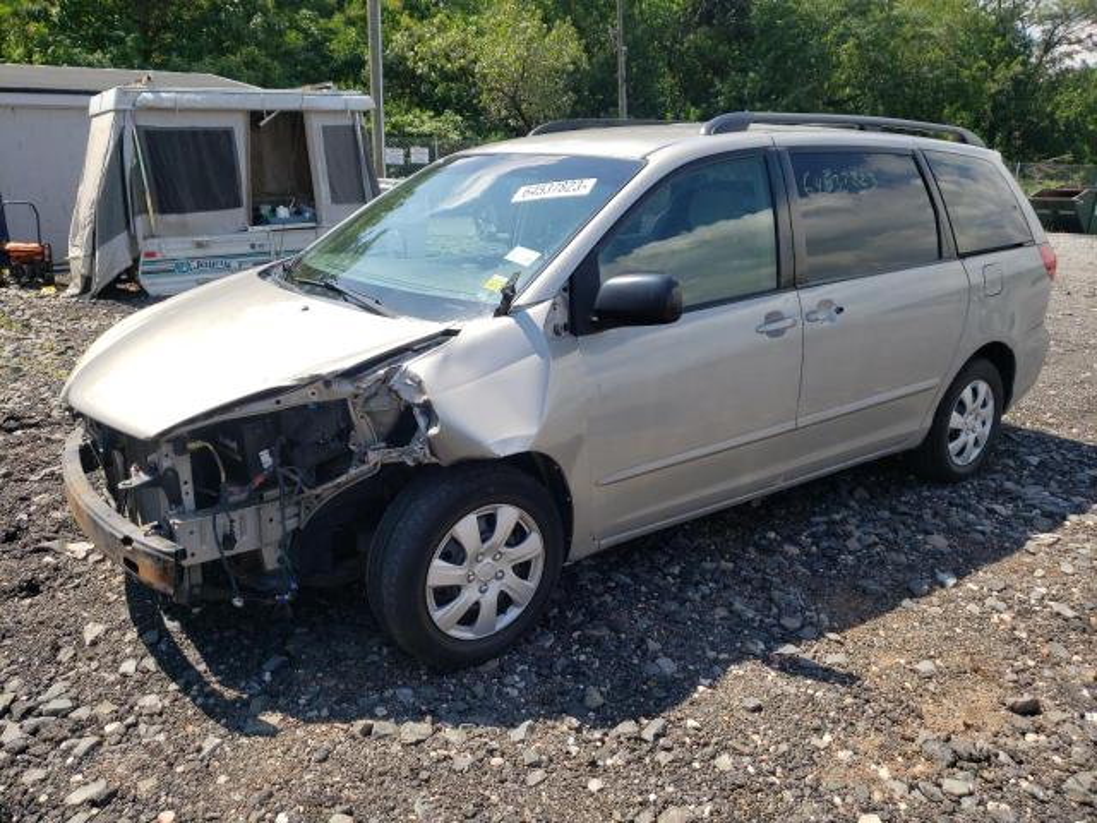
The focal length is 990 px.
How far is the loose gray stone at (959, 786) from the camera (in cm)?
301.4
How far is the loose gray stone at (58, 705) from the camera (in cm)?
329.9
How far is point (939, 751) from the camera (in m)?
3.158
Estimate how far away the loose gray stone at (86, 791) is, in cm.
290.0
